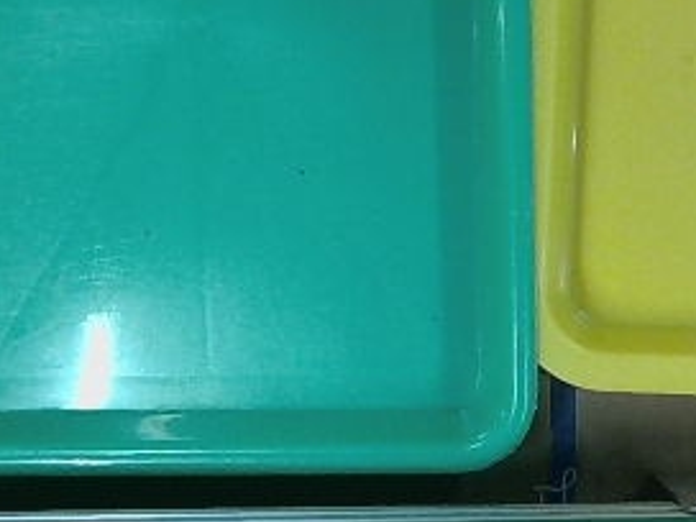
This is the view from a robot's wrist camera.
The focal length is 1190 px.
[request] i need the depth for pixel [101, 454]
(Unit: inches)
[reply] It's 18 inches away.
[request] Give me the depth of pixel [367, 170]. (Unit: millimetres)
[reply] About 457 millimetres.
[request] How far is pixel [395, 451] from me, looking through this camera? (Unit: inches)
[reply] Somewhere near 17 inches.
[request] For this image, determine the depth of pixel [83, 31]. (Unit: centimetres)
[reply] That's 47 centimetres.
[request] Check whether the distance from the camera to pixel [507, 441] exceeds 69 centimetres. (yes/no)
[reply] no
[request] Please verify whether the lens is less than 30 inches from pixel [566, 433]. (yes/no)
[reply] yes
